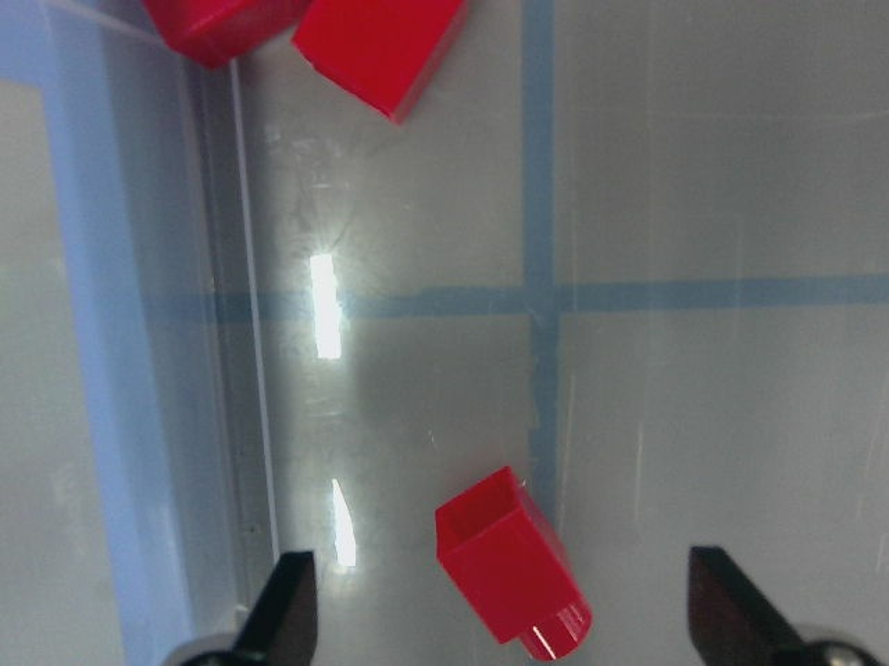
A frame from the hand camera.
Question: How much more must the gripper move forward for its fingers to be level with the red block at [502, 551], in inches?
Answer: 1.3 inches

